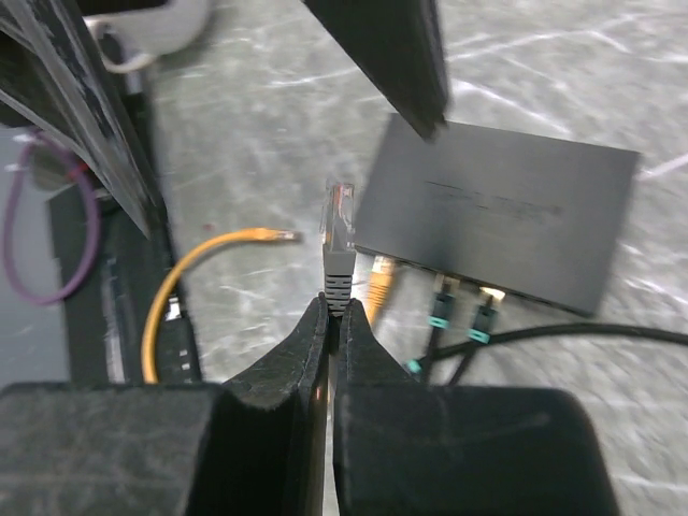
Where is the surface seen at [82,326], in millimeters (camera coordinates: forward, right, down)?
(374, -240, 63)

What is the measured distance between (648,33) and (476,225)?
178mm

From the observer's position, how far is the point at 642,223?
25.8cm

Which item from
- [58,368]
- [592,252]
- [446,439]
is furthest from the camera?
[58,368]

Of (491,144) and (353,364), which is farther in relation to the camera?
(491,144)

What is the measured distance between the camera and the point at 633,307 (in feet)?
0.820

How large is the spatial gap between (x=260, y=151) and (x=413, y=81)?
0.874 feet

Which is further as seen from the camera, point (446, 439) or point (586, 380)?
point (586, 380)

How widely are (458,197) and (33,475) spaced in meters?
0.263

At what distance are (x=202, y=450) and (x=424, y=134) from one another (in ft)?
0.347

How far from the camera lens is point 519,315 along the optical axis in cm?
26.7

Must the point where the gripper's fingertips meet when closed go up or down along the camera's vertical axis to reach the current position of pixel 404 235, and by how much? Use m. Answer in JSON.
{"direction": "up", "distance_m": 0.031}

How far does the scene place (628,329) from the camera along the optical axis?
0.245 meters

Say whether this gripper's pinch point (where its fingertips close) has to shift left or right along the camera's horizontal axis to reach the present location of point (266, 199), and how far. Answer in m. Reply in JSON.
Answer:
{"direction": "left", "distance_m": 0.065}

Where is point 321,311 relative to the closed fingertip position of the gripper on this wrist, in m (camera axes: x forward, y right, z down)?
(-0.023, -0.004, -0.002)

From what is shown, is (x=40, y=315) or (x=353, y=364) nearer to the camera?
(x=353, y=364)

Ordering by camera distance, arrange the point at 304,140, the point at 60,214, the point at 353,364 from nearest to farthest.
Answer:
the point at 353,364, the point at 304,140, the point at 60,214

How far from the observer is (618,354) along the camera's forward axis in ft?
0.812

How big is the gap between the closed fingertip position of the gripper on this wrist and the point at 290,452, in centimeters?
9.5

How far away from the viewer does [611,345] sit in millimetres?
249

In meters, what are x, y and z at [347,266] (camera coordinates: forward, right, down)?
(0.131, -0.001, 0.003)

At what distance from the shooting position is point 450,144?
280 mm

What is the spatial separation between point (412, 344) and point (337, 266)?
171mm

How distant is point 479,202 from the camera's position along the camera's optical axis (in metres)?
0.266

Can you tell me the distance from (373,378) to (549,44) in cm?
31.4

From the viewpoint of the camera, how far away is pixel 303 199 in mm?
336

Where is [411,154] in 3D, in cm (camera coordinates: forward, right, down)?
(28.8, 4.0, -6.9)
